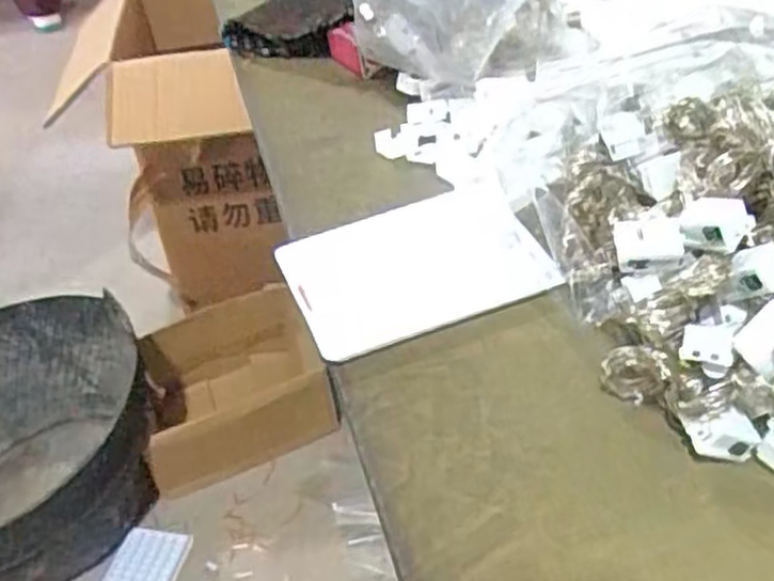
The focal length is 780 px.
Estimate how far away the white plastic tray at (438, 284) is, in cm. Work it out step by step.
Edge pixels: (299, 308), (528, 229)
Physical span ≈ 12.8 cm
Span in the image = √((528 − 299)² + (308 − 229)²) = 242 px
Depth = focal length × physical span / span in the image = 780 × 12.8 / 242 = 41.3 cm
